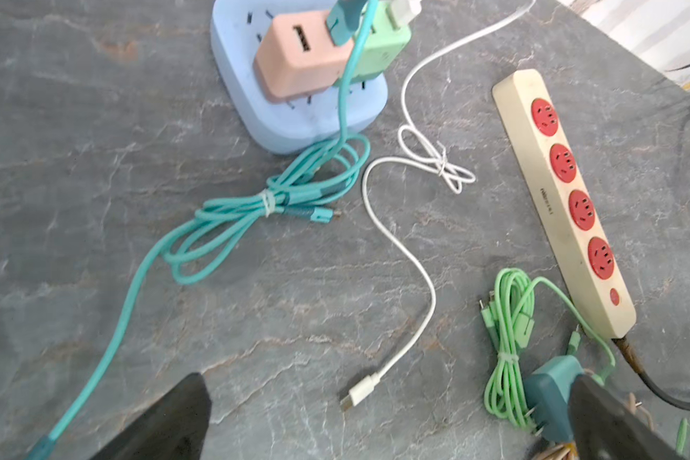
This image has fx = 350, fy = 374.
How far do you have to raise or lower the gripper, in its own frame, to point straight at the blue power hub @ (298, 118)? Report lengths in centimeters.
Go 3.3 cm up.
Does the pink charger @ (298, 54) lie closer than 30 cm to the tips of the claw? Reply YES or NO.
YES
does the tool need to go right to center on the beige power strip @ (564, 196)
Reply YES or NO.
YES
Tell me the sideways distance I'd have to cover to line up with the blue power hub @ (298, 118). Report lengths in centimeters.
Should be 5.3 cm to the left.
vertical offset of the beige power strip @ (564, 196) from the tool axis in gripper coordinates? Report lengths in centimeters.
It's 5.8 cm down in the gripper's frame.
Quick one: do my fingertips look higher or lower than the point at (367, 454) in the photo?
In the photo, the fingertips appear higher than the point at (367, 454).
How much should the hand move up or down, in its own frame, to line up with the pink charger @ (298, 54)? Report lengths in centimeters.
It's 6.9 cm up.
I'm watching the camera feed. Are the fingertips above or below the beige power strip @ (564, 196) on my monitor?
In the shot, the fingertips are below the beige power strip @ (564, 196).
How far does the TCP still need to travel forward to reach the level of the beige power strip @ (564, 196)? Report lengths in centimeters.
About 22.5 cm.
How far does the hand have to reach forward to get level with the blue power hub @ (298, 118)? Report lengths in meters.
0.140 m or so.
